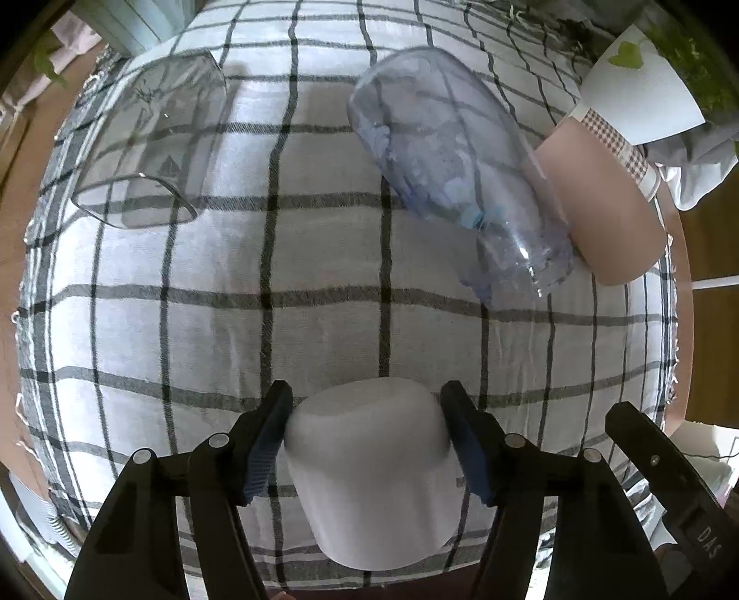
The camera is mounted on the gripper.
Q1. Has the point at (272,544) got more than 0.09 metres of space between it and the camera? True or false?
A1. True.

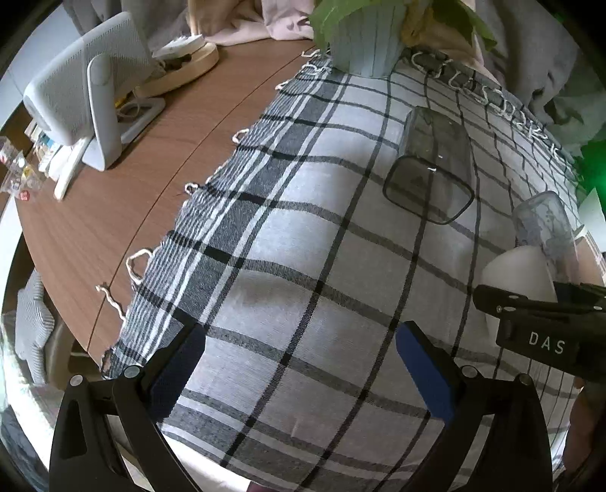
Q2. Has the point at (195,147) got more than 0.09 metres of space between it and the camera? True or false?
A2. True.

